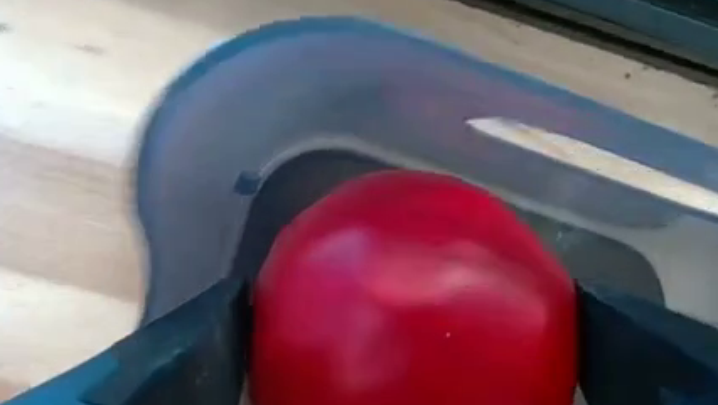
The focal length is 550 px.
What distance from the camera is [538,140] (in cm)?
14.8

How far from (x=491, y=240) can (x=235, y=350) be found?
0.154 ft

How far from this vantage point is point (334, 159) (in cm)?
14.5

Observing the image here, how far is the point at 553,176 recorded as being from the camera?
14.9 centimetres

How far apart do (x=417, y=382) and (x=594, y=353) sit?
1.24 inches

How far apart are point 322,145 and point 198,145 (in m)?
0.03

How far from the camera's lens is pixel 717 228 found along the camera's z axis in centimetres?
15.3

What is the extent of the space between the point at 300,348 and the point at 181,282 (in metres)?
0.06

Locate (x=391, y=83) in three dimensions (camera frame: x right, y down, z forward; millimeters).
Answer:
(9, -31, 143)

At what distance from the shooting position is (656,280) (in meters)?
0.15

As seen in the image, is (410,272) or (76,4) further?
(76,4)

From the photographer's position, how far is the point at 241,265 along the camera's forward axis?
0.472 feet

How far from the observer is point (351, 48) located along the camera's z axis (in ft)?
0.46

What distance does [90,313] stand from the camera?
0.463ft

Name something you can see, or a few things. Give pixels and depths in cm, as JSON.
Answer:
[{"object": "round red fruit", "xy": [415, 321], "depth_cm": 8.6}]

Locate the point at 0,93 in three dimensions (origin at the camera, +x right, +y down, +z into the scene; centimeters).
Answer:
(-8.9, -2.7, 13.5)

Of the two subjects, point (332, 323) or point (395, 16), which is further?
point (395, 16)
